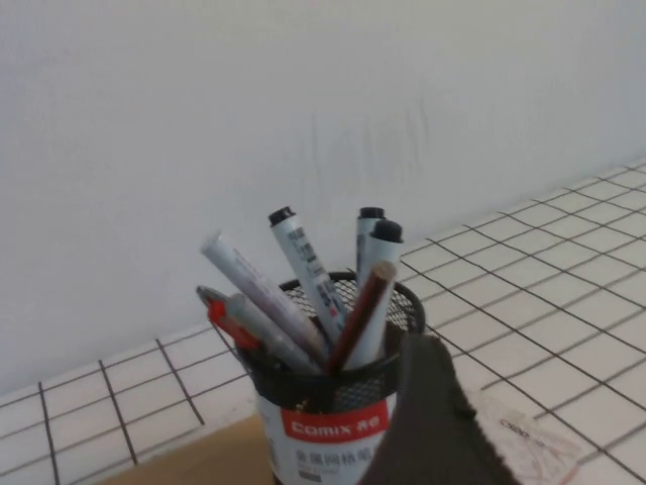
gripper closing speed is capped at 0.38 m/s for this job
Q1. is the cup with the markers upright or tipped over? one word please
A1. upright

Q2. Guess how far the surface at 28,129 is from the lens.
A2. Around 0.457 m

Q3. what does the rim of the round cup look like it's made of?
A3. black metal mesh

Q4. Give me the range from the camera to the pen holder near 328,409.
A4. Around 0.278 m

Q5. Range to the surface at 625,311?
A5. Around 0.510 m

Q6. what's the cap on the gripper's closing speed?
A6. the closing speed is capped at 0.38 m/s.

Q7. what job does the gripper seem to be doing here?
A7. it seems to be reaching for or handling the cup of pens and markers on the table.

